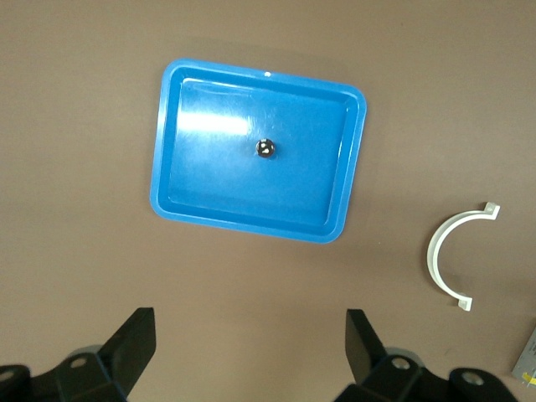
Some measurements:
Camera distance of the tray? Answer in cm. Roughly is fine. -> 57 cm
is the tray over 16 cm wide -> Yes
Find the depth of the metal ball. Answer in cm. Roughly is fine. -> 51 cm
